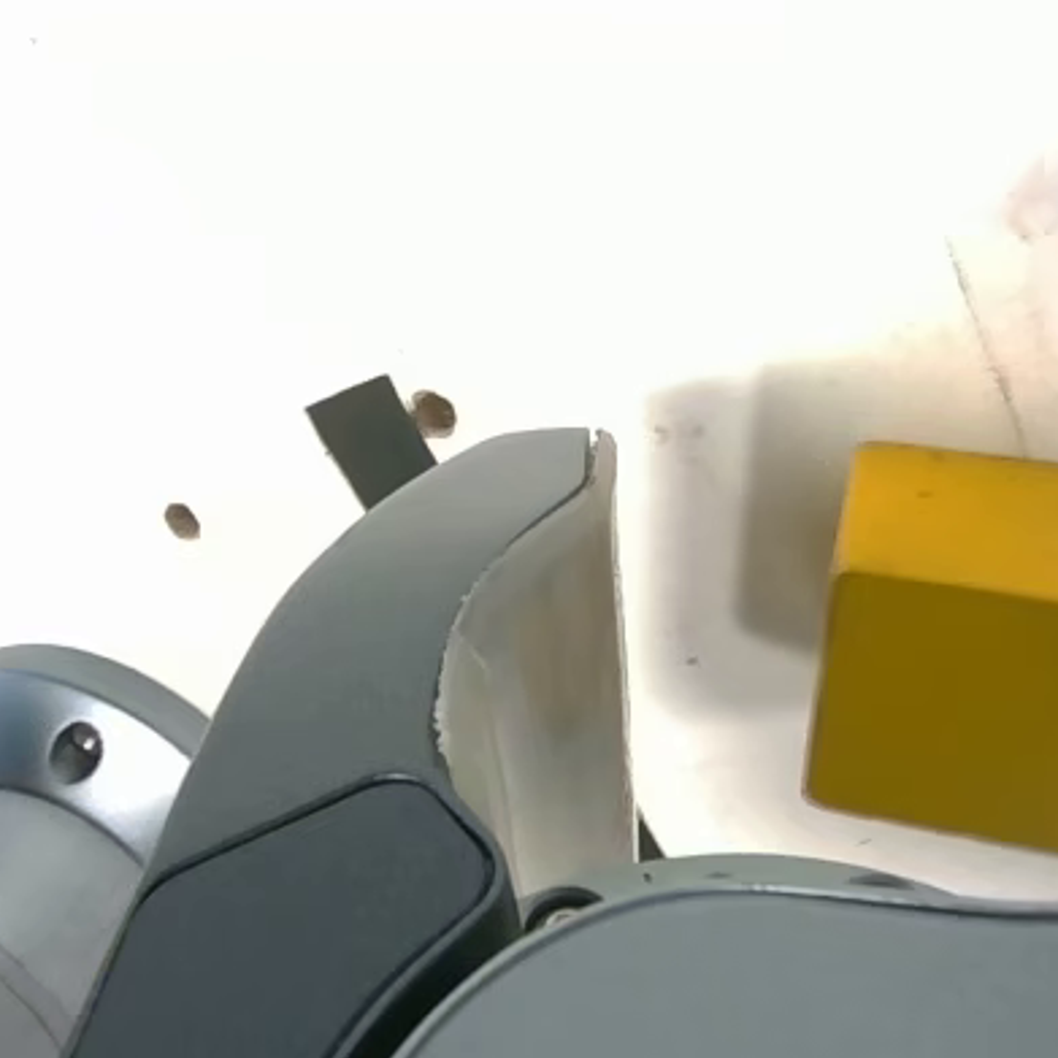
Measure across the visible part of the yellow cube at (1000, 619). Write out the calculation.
Real span: about 5.4 cm
Edge pixels: (970, 834), (1023, 461)
Span in the image = sqrt((1023 - 970)^2 + (834 - 461)^2) = 377 px
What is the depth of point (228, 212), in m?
0.18
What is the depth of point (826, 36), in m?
0.14
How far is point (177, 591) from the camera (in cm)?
22.2
